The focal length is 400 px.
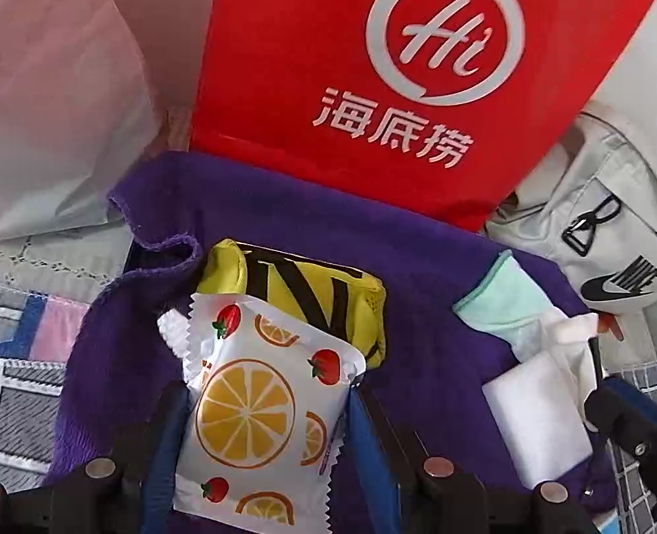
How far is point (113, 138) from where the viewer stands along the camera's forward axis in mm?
183

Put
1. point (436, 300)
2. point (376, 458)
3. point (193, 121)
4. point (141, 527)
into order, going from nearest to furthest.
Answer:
point (141, 527) < point (376, 458) < point (193, 121) < point (436, 300)

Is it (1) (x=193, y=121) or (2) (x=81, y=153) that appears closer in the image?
(2) (x=81, y=153)

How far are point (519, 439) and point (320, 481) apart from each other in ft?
0.587

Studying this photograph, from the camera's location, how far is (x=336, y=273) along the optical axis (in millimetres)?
233

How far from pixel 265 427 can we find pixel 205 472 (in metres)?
0.020

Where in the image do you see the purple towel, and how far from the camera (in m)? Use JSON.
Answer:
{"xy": [275, 240], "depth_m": 0.246}

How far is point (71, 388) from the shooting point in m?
0.126

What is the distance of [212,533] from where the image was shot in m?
0.127

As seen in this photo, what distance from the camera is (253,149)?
0.764ft

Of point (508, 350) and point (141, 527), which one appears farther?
point (508, 350)

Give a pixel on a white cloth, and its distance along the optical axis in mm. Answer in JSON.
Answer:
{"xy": [537, 417], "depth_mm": 220}

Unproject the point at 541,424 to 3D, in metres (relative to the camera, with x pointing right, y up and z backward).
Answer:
(0.140, -0.096, -0.218)

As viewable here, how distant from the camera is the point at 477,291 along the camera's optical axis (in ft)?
0.911

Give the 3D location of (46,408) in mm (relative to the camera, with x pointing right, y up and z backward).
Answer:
(-131, -66, -148)

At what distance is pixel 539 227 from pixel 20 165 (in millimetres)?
366

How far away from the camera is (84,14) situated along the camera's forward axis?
12.2 centimetres

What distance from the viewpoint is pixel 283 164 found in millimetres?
241

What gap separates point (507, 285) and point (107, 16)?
0.979 feet
